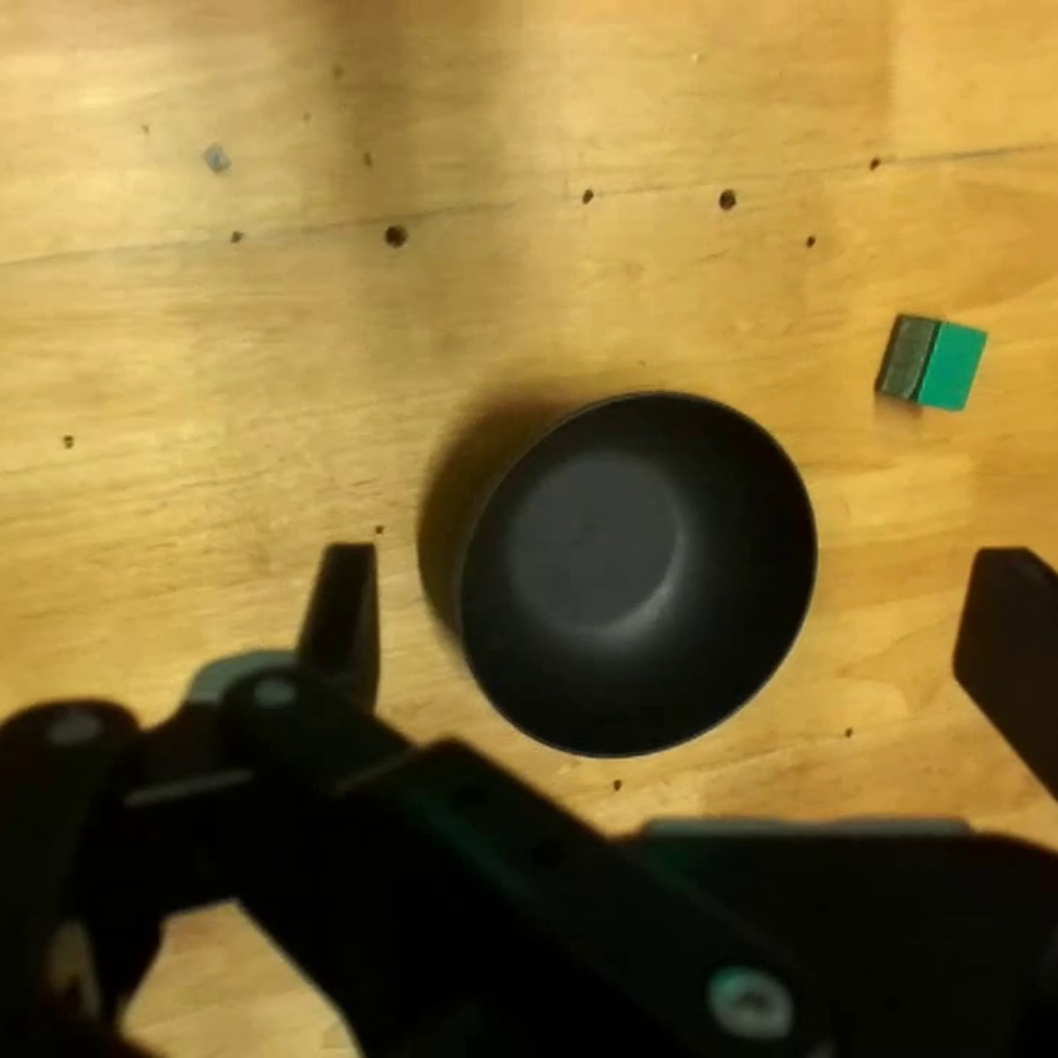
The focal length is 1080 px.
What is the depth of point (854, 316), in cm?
52.5
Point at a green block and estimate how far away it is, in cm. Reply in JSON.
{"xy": [932, 362], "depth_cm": 51.9}
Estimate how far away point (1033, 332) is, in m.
0.551
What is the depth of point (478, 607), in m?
0.491
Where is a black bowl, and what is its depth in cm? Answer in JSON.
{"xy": [594, 550], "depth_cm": 52.2}
